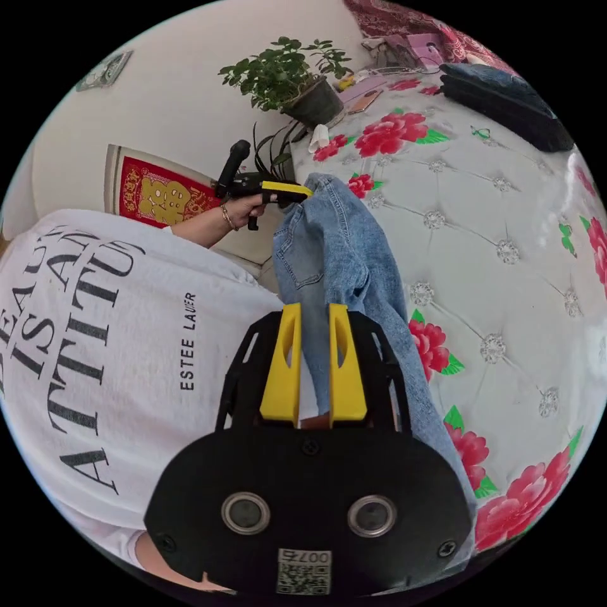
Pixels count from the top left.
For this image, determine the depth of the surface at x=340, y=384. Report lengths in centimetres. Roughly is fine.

7 cm

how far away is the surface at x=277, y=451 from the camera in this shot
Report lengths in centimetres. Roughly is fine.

4 cm

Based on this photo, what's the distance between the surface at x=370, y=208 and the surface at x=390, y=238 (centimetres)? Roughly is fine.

10 cm

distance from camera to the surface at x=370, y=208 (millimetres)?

344 mm

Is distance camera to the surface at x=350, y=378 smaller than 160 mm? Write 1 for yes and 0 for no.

1

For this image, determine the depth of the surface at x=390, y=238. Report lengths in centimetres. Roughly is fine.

30 cm

